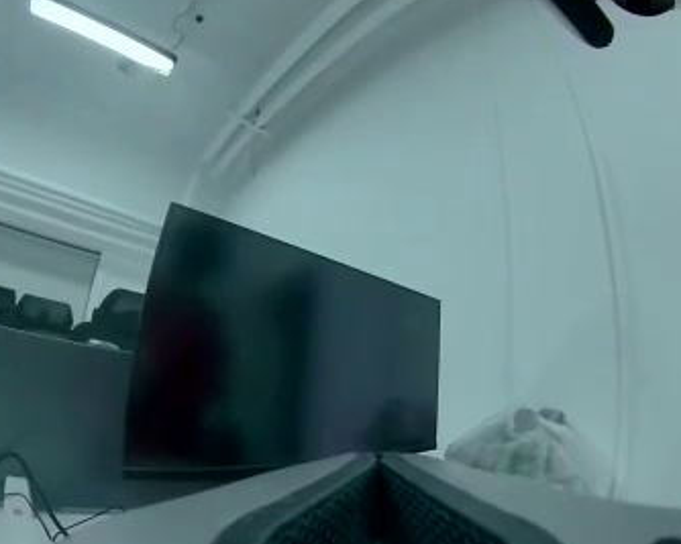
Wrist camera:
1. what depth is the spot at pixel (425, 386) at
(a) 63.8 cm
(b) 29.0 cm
a
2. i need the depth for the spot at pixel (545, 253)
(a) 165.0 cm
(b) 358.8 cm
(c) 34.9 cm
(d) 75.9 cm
d
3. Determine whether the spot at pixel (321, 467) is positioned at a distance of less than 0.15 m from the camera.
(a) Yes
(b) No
a
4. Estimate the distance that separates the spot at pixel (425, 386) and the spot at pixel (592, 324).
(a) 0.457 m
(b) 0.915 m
a
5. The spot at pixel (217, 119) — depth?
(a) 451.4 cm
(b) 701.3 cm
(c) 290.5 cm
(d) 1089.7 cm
c
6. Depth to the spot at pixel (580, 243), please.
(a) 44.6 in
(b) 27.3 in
b
